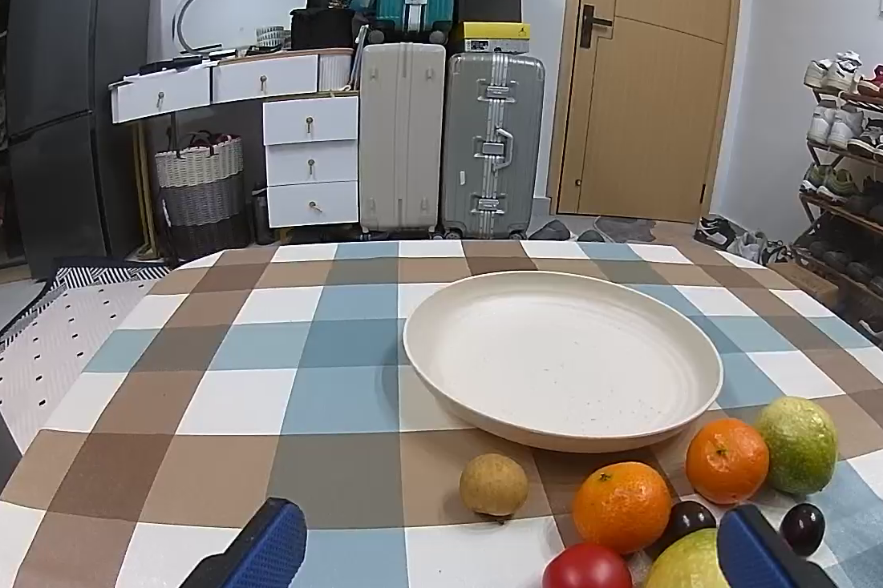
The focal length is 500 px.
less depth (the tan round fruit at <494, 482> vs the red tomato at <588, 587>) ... The red tomato.
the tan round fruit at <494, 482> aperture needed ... 0.027 metres.
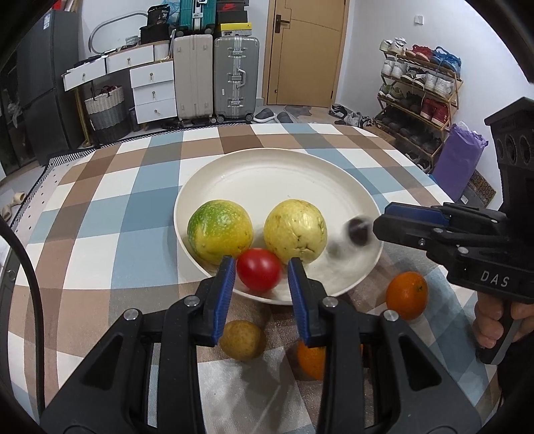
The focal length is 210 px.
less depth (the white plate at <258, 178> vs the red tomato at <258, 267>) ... The red tomato.
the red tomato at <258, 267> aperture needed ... 0.036 metres.
